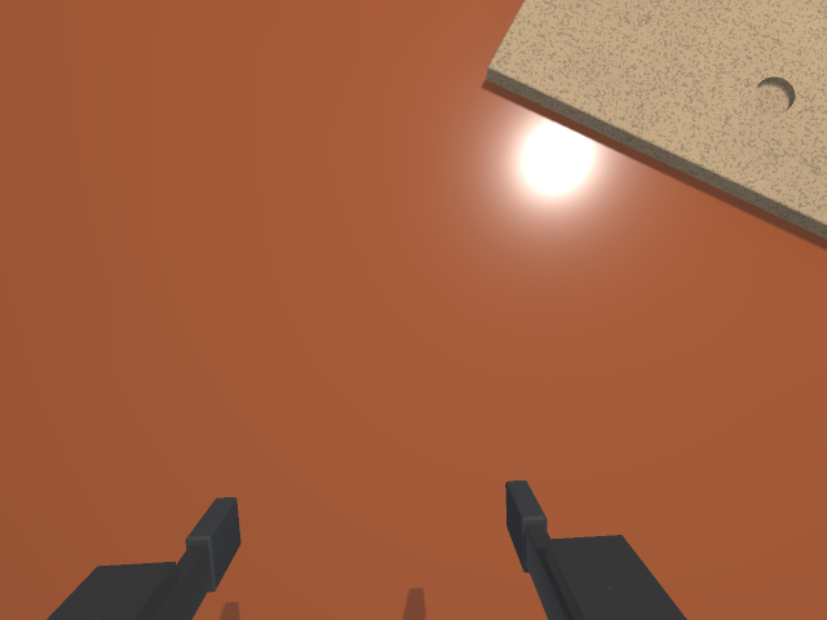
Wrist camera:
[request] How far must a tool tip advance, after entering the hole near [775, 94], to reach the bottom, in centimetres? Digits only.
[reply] 0.4
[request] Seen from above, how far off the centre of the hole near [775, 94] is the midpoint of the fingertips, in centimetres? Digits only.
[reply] 22.0
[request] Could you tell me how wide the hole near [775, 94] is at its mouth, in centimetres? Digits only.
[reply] 1.7
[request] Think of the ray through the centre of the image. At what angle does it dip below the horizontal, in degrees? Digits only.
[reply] 83
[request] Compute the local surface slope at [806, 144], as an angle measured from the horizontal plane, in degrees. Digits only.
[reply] 0
